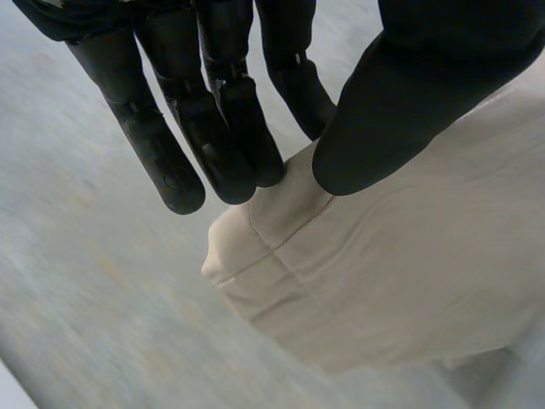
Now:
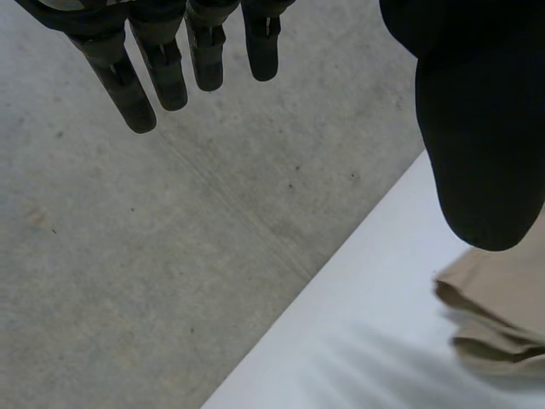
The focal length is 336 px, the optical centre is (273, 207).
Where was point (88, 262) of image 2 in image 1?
[272, 341]
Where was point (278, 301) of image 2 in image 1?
[484, 384]
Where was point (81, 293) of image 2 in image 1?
[269, 375]
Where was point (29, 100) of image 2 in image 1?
[209, 189]
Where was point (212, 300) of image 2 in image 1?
[404, 382]
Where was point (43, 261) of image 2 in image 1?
[232, 342]
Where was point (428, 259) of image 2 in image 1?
out of view
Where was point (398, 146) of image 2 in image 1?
out of view
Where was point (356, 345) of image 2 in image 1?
out of view
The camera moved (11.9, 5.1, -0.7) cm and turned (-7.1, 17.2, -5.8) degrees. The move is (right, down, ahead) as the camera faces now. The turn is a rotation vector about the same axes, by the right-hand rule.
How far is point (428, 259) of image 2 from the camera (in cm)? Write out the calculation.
In image 1: out of view, so can't triangulate
Depth ≈ 42.0 cm
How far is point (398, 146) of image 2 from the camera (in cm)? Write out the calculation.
In image 1: out of view, so can't triangulate
Depth ≈ 71.4 cm
